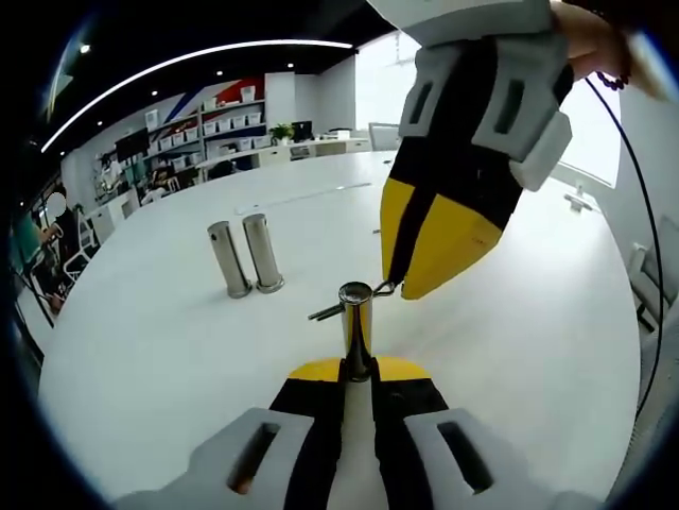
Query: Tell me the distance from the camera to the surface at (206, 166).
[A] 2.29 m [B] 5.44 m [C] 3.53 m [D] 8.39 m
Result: A
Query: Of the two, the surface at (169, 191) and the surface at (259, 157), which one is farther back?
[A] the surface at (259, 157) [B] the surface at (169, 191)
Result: B
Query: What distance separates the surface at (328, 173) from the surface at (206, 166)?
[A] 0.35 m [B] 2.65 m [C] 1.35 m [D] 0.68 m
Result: B
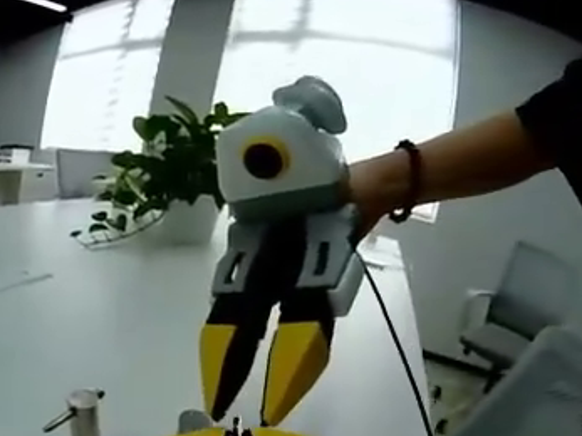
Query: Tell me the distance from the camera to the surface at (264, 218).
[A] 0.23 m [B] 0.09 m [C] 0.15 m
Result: A
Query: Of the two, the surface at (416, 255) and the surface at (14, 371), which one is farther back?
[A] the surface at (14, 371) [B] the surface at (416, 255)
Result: B
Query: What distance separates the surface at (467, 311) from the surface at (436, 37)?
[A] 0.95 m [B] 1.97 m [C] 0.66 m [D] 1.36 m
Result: B
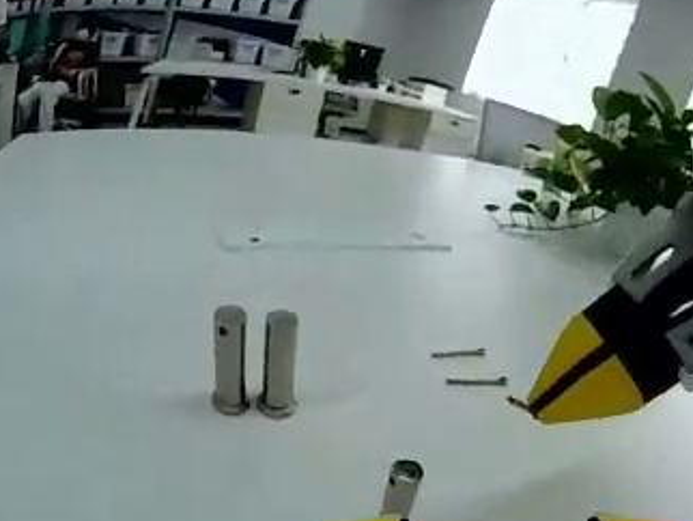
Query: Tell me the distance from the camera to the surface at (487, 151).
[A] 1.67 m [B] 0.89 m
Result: A
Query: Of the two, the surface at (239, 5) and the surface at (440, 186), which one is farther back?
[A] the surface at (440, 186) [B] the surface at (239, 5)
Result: B
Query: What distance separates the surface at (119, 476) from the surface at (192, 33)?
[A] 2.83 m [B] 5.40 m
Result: B
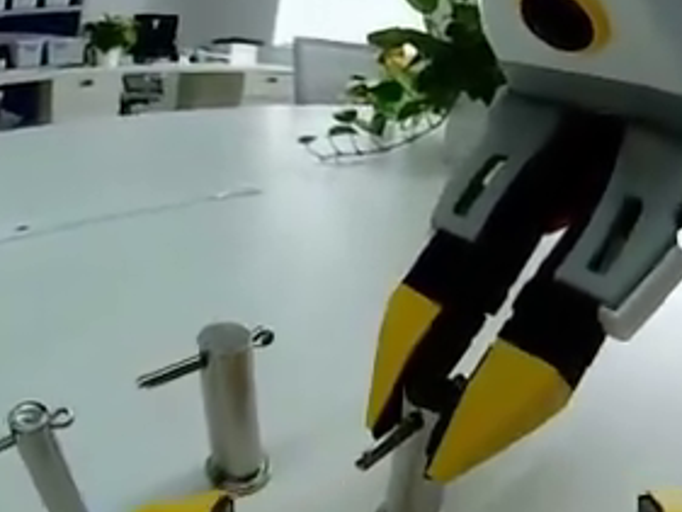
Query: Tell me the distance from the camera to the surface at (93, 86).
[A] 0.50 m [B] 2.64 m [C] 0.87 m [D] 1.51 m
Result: B
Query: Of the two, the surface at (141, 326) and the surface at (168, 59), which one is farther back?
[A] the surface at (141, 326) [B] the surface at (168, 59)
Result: B
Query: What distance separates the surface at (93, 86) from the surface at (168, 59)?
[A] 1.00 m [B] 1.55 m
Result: A
